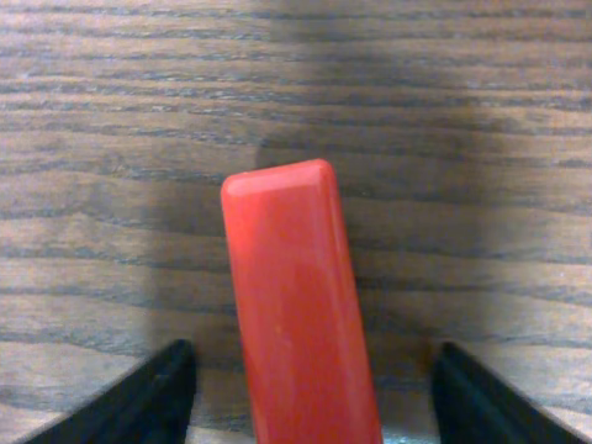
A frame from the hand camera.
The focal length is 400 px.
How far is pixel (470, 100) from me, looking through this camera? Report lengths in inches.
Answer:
3.9 in
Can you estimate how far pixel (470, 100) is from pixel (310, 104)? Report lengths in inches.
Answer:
1.6 in
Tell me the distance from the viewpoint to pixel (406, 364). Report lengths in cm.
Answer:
9.8 cm
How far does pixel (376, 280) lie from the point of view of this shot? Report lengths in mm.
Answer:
99 mm
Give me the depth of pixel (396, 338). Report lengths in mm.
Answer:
98 mm
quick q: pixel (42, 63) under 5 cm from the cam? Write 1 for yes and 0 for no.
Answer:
0
